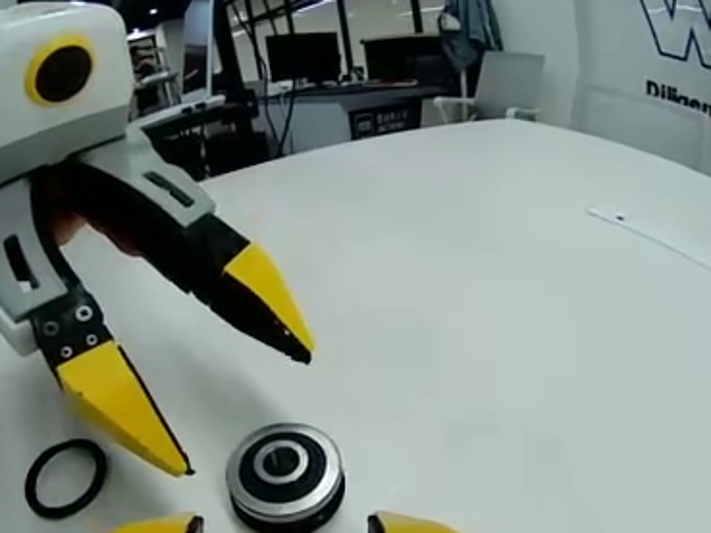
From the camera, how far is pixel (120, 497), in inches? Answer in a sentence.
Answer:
The range from the camera to pixel (120, 497) is 5.0 in.
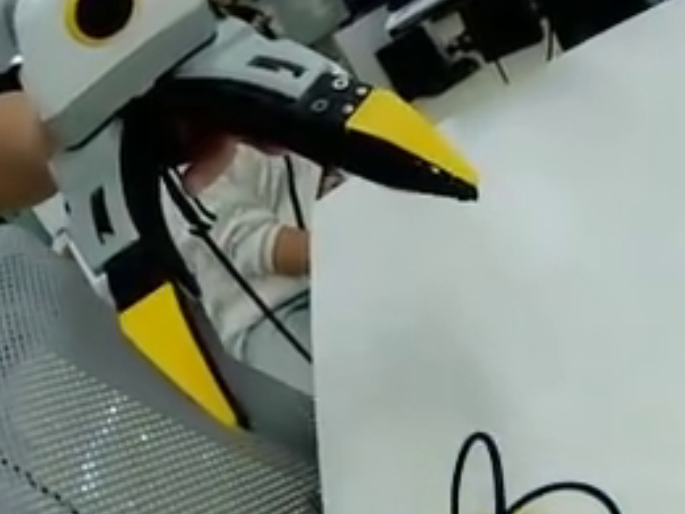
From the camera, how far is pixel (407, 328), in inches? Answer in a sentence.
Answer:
The range from the camera to pixel (407, 328) is 11.0 in.
